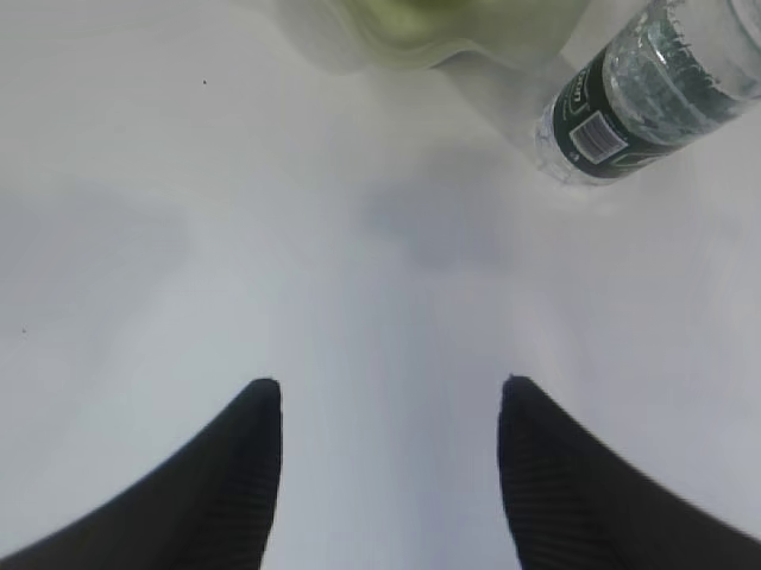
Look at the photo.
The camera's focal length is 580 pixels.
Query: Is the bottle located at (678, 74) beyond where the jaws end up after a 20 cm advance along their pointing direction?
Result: no
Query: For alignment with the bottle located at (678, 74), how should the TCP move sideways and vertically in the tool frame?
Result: 11 cm to the right and 6 cm up
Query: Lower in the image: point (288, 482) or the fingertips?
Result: point (288, 482)
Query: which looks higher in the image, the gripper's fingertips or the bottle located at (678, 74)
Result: the bottle located at (678, 74)
